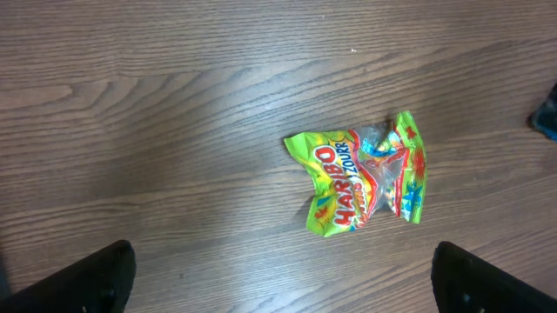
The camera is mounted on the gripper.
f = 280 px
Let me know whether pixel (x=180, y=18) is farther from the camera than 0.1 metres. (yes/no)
Yes
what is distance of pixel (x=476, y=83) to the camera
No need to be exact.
That's 38 centimetres.
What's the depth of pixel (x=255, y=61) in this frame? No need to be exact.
Estimated at 32 centimetres.
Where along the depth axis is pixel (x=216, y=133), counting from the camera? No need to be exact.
Roughly 32 centimetres from the viewpoint.
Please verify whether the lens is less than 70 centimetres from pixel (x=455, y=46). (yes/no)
Yes
